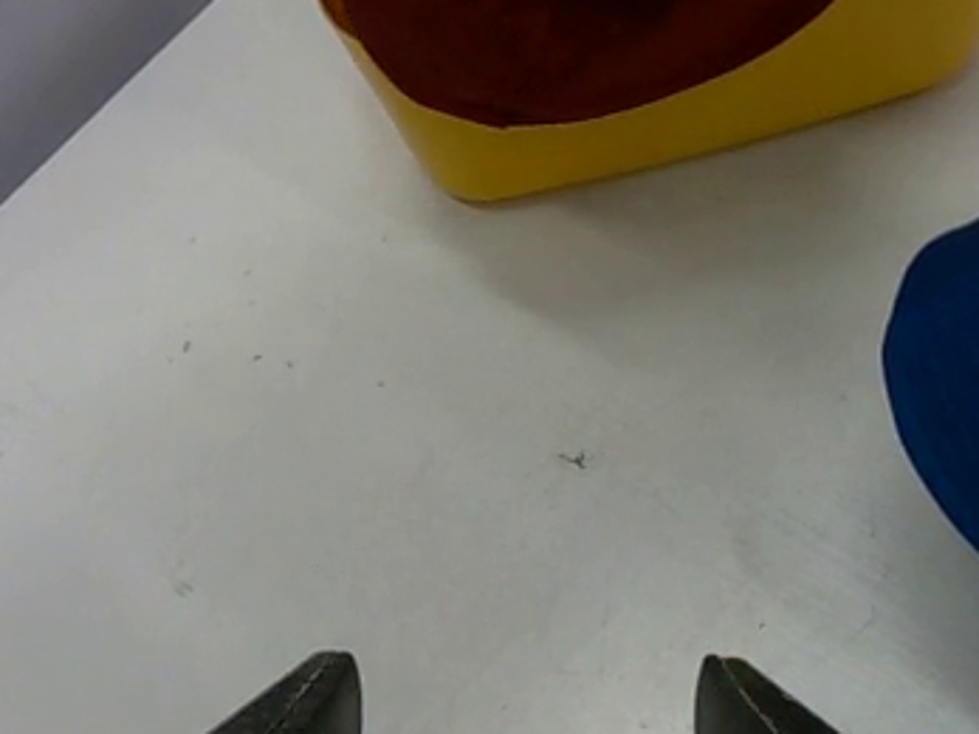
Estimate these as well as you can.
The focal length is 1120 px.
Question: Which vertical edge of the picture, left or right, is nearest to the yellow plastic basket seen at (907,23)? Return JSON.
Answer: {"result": "right"}

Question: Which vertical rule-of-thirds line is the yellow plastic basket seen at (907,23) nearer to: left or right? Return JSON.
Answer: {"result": "right"}

